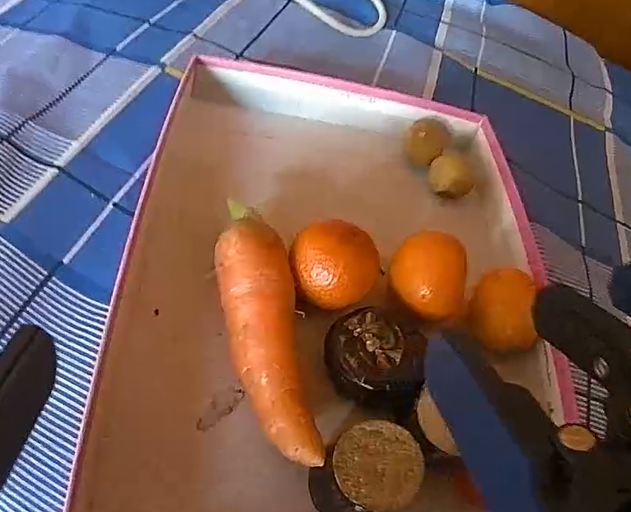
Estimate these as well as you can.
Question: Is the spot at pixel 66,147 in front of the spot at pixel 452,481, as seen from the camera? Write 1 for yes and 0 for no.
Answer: 0

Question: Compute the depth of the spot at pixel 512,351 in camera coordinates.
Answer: 22.4 cm

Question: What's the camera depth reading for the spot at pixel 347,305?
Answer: 21.1 cm

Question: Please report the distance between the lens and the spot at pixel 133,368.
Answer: 18.4 cm

